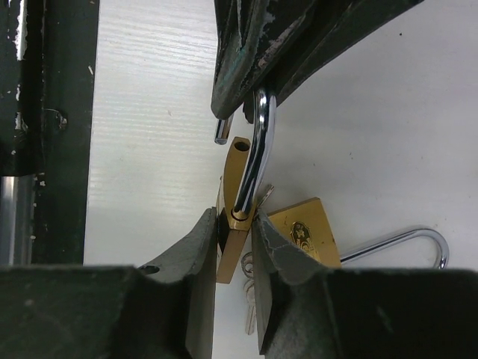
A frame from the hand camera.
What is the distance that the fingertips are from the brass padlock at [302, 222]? 6.4cm
